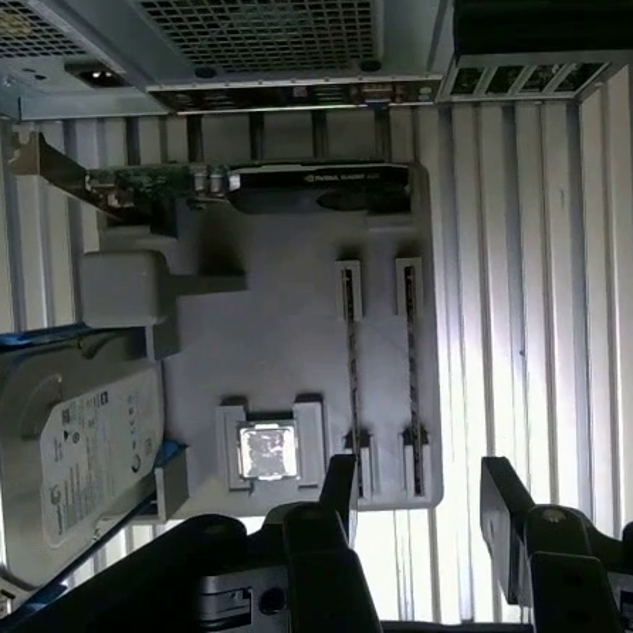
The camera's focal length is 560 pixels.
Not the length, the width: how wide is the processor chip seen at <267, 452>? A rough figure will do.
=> Maybe 4 cm.
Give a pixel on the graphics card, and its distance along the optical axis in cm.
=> <281, 182>, 27 cm
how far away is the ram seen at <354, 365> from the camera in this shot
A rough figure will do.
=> It's roughly 35 cm from the lens.
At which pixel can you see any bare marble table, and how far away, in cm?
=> The camera can't see the bare marble table from here.
